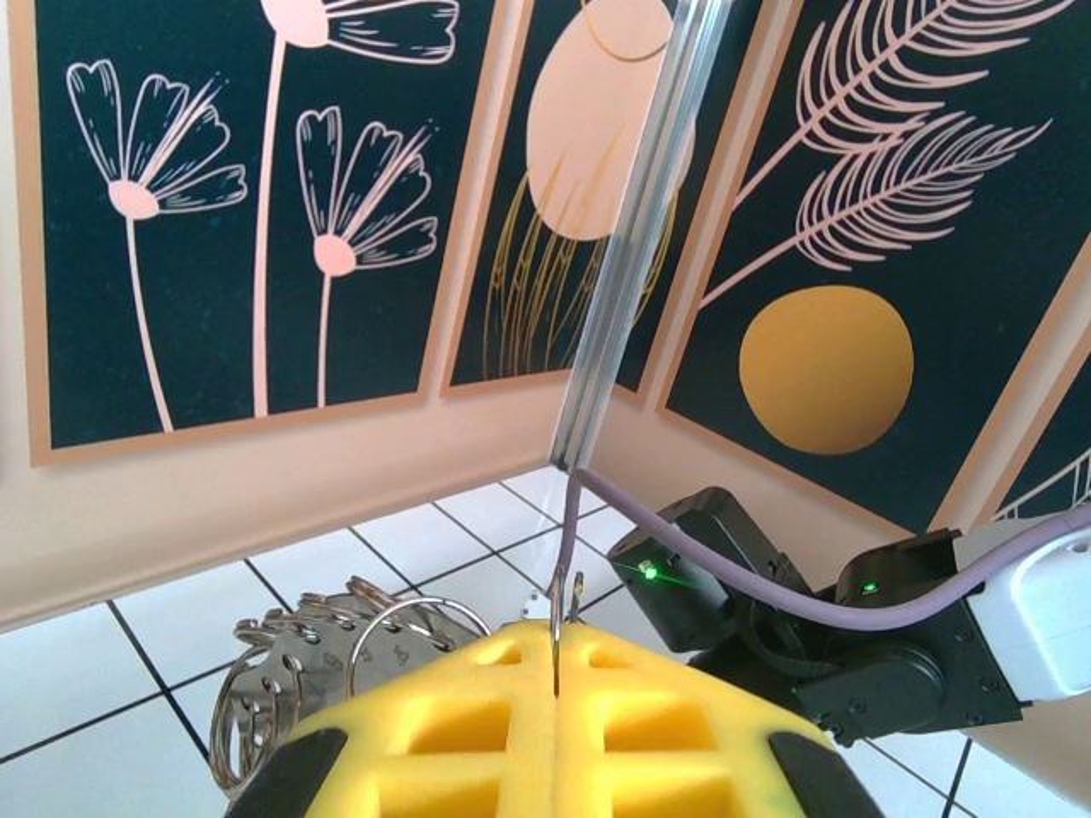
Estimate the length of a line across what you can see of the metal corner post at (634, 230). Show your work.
True size ≈ 5.0 cm
Opposite edges: (617, 225), (658, 237)
Size in the image = √((658 - 617)² + (237 - 225)²) = 43 px
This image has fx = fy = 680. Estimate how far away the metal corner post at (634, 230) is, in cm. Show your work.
Distance from the camera = focal length × true size / size in the image = 680 × 5.0 / 43 = 79.1 cm
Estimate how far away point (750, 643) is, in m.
0.298
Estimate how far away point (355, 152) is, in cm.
50.5
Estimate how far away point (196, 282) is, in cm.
45.8
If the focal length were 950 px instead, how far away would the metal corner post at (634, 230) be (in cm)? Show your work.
Distance from the camera = focal length × true size / size in the image = 950 × 5.0 / 43 = 110.5 cm
